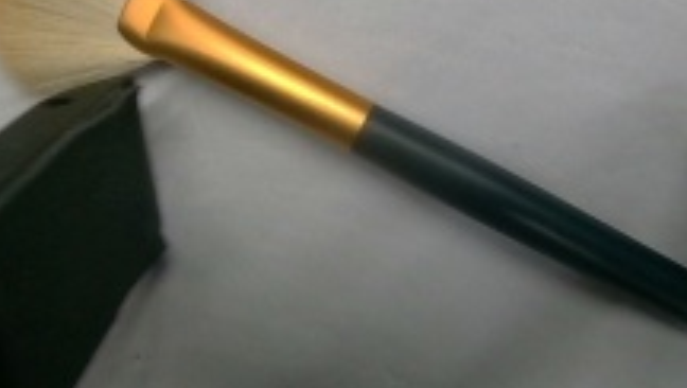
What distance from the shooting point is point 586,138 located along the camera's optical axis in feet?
0.318

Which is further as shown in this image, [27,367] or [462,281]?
[462,281]

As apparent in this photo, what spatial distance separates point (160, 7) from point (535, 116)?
0.054 m

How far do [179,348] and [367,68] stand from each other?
48 millimetres

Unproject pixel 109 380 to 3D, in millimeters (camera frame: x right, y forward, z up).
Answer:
(-33, 102, -26)

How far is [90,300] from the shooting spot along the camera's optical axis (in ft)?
0.256

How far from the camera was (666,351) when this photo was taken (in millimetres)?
97

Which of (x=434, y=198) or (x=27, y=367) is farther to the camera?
(x=434, y=198)

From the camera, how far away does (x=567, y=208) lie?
0.094 m

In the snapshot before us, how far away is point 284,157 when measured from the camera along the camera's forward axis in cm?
10.0

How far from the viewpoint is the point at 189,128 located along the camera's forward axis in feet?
0.330

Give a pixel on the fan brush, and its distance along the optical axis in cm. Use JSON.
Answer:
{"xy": [367, 125], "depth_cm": 9.4}

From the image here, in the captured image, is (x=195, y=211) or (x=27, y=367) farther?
(x=195, y=211)

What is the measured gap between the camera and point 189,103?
101 millimetres

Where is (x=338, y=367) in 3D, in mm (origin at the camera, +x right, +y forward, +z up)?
(0, 100, -25)

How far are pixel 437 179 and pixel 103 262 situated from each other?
4.3 cm

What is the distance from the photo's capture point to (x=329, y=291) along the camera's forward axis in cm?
10.0
